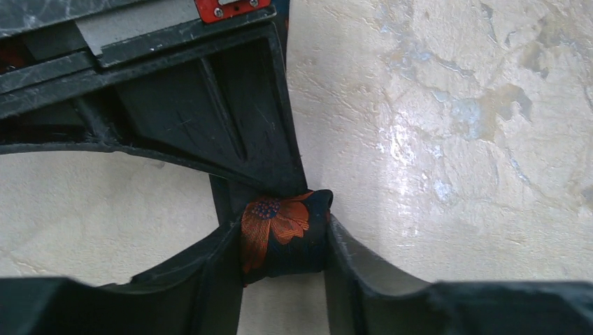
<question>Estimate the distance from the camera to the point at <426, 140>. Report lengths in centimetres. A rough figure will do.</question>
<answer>17 centimeters</answer>
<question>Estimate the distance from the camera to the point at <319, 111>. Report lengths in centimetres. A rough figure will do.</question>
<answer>17 centimeters</answer>
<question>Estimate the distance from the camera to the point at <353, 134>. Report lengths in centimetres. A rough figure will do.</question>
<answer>17 centimeters</answer>
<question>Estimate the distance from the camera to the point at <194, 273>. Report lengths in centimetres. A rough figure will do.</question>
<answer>8 centimeters</answer>
